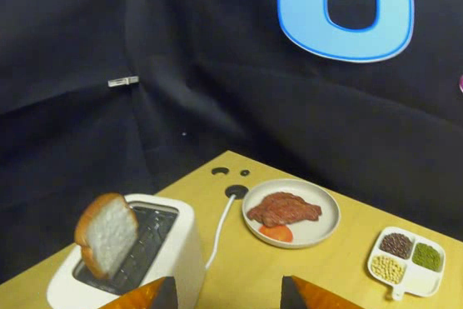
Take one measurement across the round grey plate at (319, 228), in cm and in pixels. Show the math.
Actual size ~ 20.2 cm
Edge pixels: (241, 213), (339, 213)
Size in the image = 339 - 241 = 98 px
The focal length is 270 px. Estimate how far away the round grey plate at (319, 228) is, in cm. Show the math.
Depth = focal length * actual size / size in the image = 270 * 20.2 / 98 = 55.7 cm
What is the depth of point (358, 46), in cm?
43.7
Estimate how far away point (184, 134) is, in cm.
91.3
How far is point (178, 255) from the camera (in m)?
0.28
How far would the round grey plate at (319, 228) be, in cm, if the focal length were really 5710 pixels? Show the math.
Depth = focal length * actual size / size in the image = 5710 * 20.2 / 98 = 1177.0 cm
